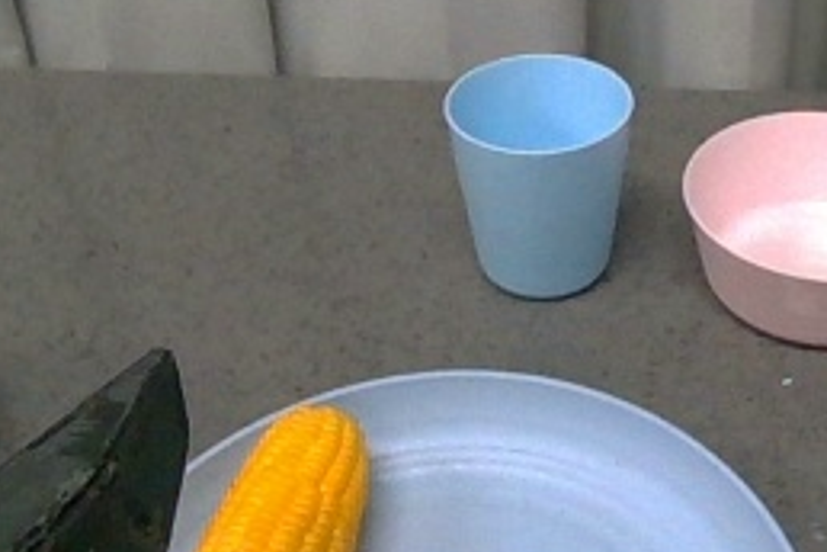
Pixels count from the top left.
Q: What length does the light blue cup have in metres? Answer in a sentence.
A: The estimate for the length of the light blue cup is 0.10 meters.
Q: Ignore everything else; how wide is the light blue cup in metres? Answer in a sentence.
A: To fit around the light blue cup, the fingers should spread 0.07 meters.
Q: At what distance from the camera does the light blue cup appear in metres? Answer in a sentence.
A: The light blue cup has a depth from the camera of 0.57 meters.
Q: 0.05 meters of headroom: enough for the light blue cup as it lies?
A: No.
